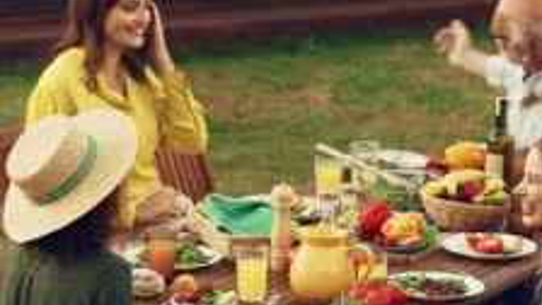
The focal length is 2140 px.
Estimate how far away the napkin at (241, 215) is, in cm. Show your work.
Edges: (201, 210), (273, 213)
Real size ≈ 16.9 cm
Size in pixels = √((273 − 201)² + (213 − 210)²) = 72 px
Depth = focal length × real size / size in pixels = 2140 × 16.9 / 72 = 502.3 cm
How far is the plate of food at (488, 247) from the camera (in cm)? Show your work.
Edges: (439, 247), (537, 247)
Real size ≈ 22.7 cm
Size in pixels = 537 − 439 = 98 px
Depth = focal length × real size / size in pixels = 2140 × 22.7 / 98 = 495.7 cm
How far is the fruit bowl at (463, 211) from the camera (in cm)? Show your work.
Edges: (421, 205), (509, 211)
Real size ≈ 20.9 cm
Size in pixels = √((509 − 421)² + (211 − 205)²) = 88 px
Depth = focal length × real size / size in pixels = 2140 × 20.9 / 88 = 508.2 cm
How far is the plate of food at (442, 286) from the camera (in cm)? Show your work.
Edges: (390, 282), (483, 282)
Real size ≈ 20.5 cm
Size in pixels = 483 − 390 = 93 px
Depth = focal length × real size / size in pixels = 2140 × 20.5 / 93 = 471.7 cm
